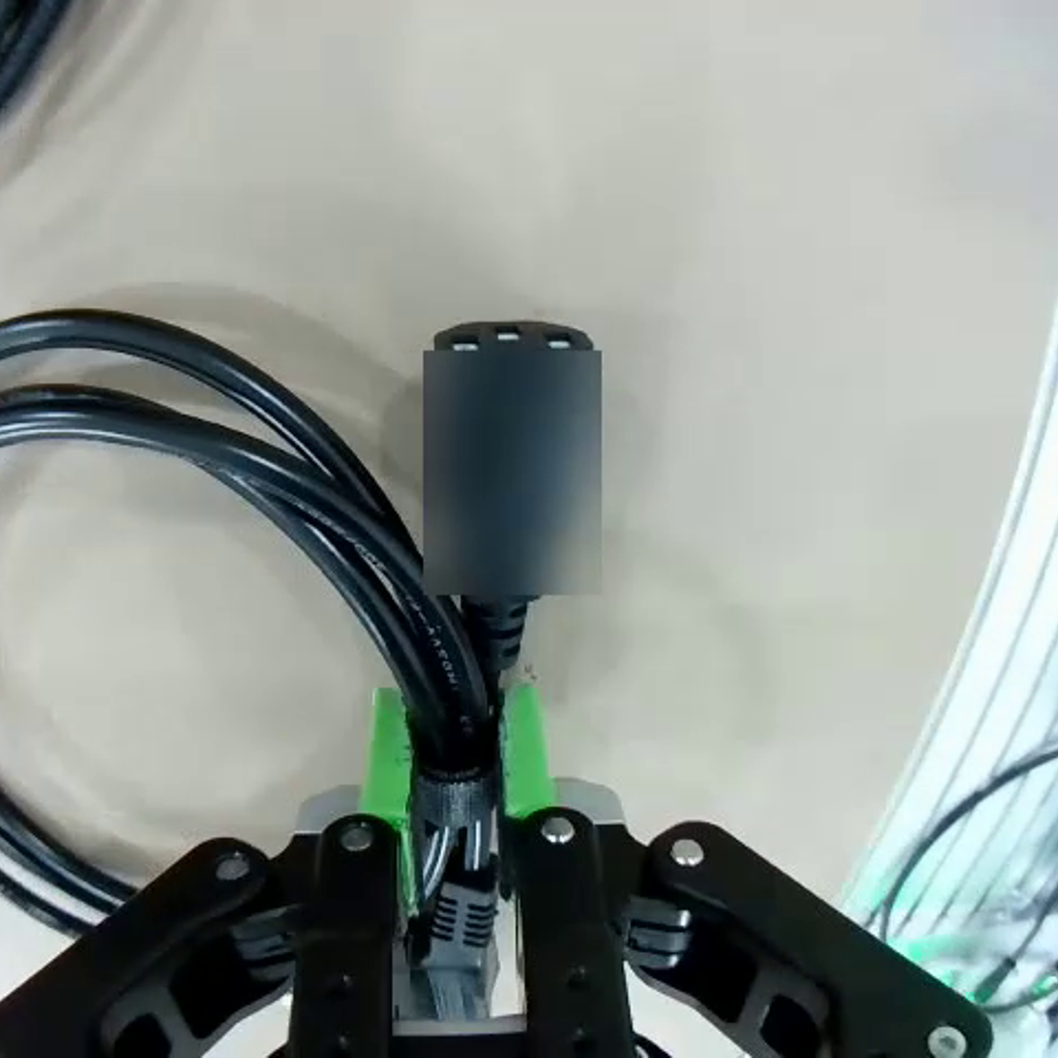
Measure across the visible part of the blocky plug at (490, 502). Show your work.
Physical size ≈ 2.6 cm
Edges: (424, 502), (600, 502)
Size in pixels = 600 − 424 = 176 px
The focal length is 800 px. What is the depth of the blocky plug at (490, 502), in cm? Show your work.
Depth = focal length × physical size / size in pixels = 800 × 2.6 / 176 = 11.8 cm
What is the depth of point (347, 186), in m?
0.12
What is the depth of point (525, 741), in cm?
12.4
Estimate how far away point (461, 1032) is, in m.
0.07
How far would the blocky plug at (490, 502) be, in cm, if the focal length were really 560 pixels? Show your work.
Depth = focal length × physical size / size in pixels = 560 × 2.6 / 176 = 8.3 cm
